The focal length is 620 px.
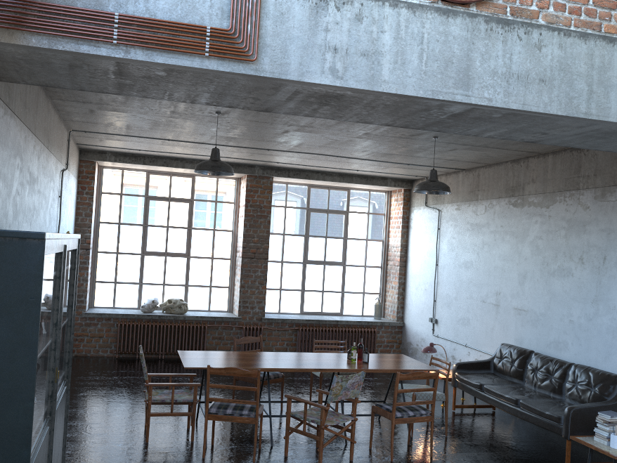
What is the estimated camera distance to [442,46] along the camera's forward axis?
453cm

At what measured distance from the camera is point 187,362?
23.5 feet

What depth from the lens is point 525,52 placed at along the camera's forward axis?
4714 mm

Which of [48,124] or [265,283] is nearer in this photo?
[48,124]

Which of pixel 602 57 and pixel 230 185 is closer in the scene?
pixel 602 57

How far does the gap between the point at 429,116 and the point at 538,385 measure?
15.9 feet

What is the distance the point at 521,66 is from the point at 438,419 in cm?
566

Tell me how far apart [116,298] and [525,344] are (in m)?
7.86

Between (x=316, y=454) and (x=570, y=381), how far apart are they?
3.33 meters

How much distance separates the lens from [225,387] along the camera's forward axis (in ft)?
21.6

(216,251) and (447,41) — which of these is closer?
(447,41)

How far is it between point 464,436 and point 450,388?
9.67 feet

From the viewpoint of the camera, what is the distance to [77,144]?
10942 mm

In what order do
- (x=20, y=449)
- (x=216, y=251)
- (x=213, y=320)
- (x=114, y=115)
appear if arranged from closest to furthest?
(x=20, y=449) < (x=114, y=115) < (x=213, y=320) < (x=216, y=251)

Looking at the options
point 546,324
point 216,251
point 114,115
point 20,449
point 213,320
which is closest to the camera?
point 20,449

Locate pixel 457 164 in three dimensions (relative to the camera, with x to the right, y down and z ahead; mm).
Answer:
(2559, -1163, 10804)

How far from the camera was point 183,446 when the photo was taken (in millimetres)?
6921

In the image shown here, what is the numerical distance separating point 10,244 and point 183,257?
9803 millimetres

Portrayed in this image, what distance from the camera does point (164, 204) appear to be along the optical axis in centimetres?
1289

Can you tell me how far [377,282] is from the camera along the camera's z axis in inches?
558

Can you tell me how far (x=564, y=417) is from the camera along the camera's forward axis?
6978 mm

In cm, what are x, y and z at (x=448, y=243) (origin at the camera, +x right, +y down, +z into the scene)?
(263, 23, 1178)

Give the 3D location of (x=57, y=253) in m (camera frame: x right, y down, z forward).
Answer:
(-1.70, 0.15, 4.17)
